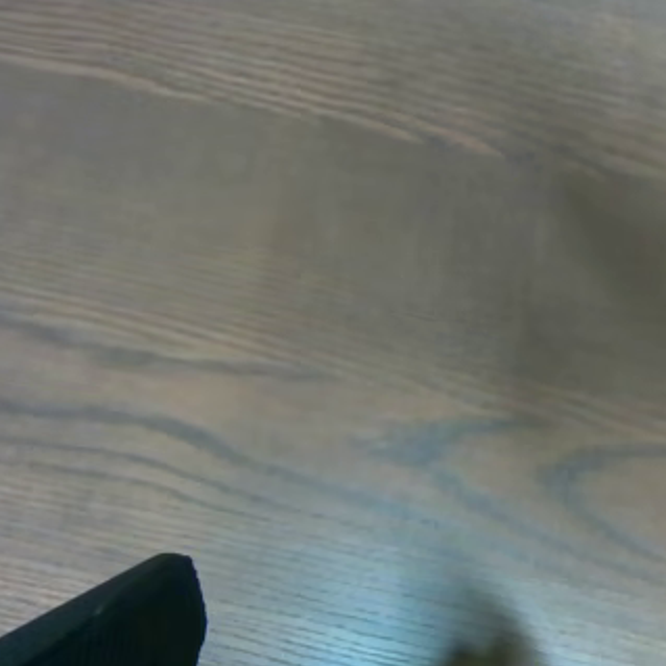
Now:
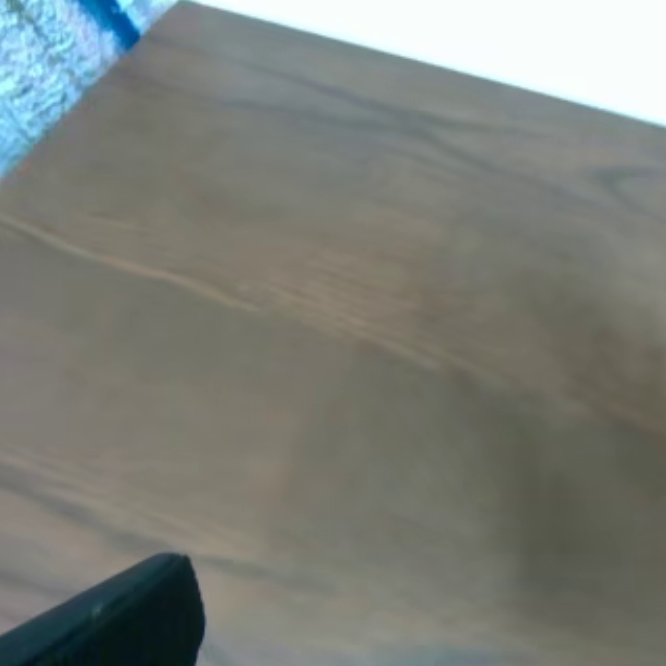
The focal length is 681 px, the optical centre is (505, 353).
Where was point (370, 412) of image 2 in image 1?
[344, 195]
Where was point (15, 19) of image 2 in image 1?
out of view
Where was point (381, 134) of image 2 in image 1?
out of view
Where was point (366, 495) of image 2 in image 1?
[353, 282]
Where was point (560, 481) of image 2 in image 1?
[556, 243]
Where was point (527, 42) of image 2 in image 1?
out of view
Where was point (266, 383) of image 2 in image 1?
[225, 177]
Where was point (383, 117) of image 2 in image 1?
out of view
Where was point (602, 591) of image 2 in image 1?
[609, 348]
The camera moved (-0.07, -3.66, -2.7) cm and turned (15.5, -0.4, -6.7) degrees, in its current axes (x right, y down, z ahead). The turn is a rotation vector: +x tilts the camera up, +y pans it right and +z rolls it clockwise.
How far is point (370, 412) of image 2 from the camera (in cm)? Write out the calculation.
Match in image 1: (344, 195)
Lens distortion: small
Corrected for the turn = (344, 195) rotated by (-15.5, 0.4, 6.7) degrees = (362, 365)
Disparity in y = 365 - 412 = -47 px
Pixels from centre = 365 - 353 = 12 px
Depth = (focal length * move down - pixels from centre * move ahead) / disparity = (681 * (-3.66) - 12 * (-2.7)) / (-47) = (-2492.46 - (-32.4)) / (-47) = -2460.06 / (-47) = 52.3 cm
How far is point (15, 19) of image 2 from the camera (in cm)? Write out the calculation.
Match in image 1: out of view, so can't triangulate
Estimated depth: about 60.6 cm
